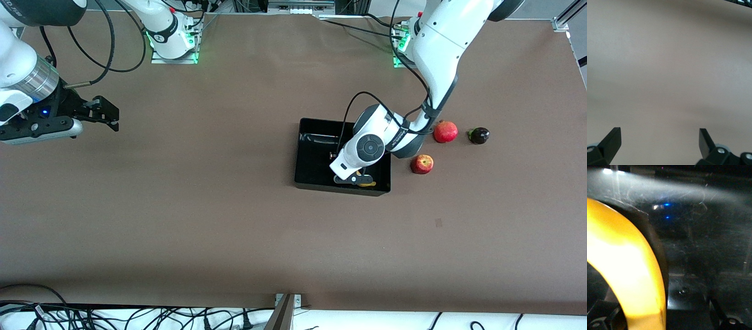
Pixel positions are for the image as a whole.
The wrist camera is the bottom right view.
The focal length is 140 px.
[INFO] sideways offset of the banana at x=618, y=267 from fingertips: 3.2 centimetres left.
